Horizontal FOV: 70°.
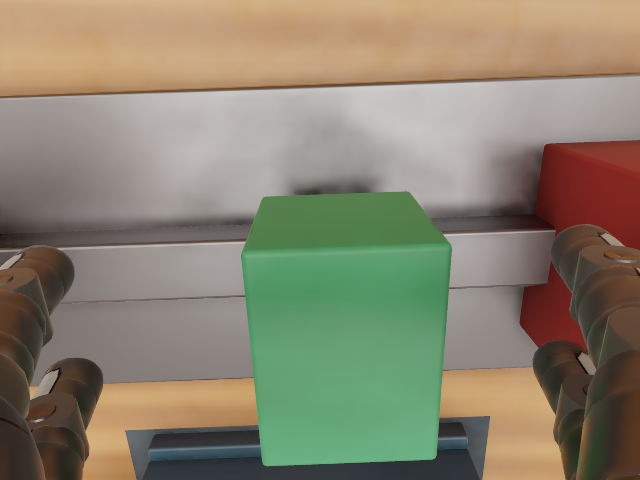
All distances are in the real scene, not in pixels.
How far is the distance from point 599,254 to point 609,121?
144 millimetres

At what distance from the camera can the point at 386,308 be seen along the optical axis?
134mm

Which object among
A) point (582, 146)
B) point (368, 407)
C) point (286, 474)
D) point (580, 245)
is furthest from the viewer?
point (286, 474)

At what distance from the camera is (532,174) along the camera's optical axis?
22.2cm

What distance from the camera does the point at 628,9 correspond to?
0.692 feet

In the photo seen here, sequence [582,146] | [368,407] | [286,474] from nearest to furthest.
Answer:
1. [368,407]
2. [582,146]
3. [286,474]

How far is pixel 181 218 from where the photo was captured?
8.95 inches

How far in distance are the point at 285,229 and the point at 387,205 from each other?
0.04 metres

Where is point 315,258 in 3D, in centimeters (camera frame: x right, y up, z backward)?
(-0.1, -0.5, -12.8)

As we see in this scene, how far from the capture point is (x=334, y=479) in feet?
0.87

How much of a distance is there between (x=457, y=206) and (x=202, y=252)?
126 millimetres

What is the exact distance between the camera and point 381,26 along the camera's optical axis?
211 millimetres

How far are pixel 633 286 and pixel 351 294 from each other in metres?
0.07

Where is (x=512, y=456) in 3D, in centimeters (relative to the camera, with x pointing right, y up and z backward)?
(13.0, -14.6, -30.7)

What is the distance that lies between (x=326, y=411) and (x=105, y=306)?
154 mm

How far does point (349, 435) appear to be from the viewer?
15.0 centimetres

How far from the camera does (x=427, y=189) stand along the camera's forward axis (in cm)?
22.4

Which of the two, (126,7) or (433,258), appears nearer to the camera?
(433,258)

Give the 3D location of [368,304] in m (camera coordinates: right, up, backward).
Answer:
(0.014, -0.019, -0.133)

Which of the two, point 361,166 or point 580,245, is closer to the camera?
point 580,245

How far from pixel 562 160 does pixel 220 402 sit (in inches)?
9.24

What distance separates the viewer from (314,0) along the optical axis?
207mm

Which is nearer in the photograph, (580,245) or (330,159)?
(580,245)
